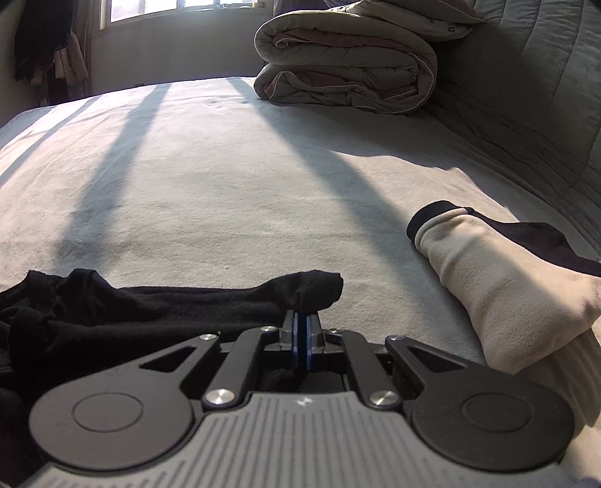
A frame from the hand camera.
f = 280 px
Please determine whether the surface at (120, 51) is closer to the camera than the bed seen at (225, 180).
no

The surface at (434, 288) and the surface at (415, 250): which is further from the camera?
the surface at (415, 250)

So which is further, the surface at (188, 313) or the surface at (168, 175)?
the surface at (168, 175)

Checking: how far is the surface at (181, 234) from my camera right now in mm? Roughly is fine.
236 millimeters

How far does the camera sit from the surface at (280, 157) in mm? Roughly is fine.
372 millimeters

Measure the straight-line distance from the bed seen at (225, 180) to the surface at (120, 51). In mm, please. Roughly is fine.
2335 millimeters

